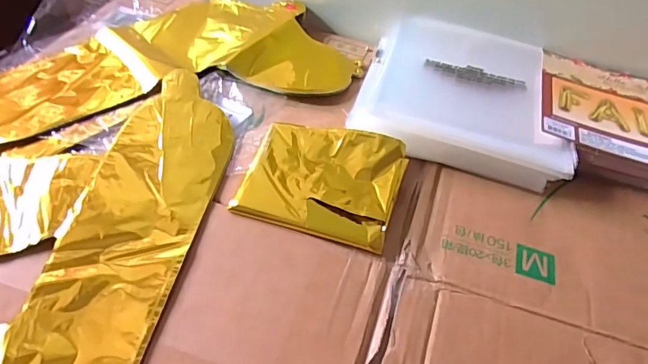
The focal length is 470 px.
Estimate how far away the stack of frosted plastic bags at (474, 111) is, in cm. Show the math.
Endpoints: (356, 97), (577, 160)
True size ≈ 25.8 cm
Size in the image = √((577 - 356)² + (160 - 97)²) = 230 px
Depth = focal length · true size / size in the image = 470 · 25.8 / 230 = 52.7 cm
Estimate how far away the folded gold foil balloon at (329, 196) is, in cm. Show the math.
Endpoints: (253, 159), (395, 201)
True size ≈ 13.8 cm
Size in the image = √((395 - 253)² + (201 - 159)²) = 148 px
Depth = focal length · true size / size in the image = 470 · 13.8 / 148 = 43.8 cm
